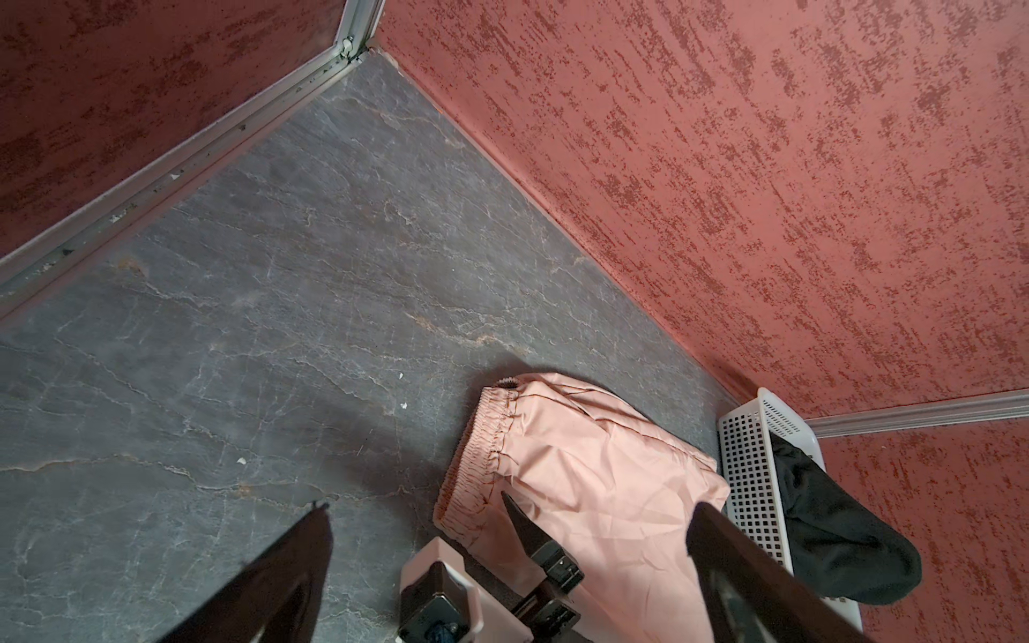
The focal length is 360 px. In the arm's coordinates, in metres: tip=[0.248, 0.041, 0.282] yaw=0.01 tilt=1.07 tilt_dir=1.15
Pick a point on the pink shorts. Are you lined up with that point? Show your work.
Pink shorts: at (601, 500)
Going straight down, the gripper lands at: (301, 518)
Gap right in the picture: about 0.320 m
Gap up in the picture: about 0.013 m
Picture right, in the arm's axes = (cos(yaw), sin(yaw)) = (cos(0.01), sin(0.01)) = (1.000, 0.010)
Picture up, in the arm's axes = (-sin(yaw), cos(yaw)) = (-0.010, 1.000)
Move = gap right * picture right + gap up * picture up = 0.320 * (1.000, 0.010) + 0.013 * (-0.010, 1.000) = (0.320, 0.016) m
New position = tip + move = (0.248, 0.041) + (0.320, 0.016) = (0.568, 0.057) m
Length of the move = sqrt(0.320^2 + 0.016^2) = 0.320 m
Lined up (within 0.02 m)? 0.320 >= 0.02, so no
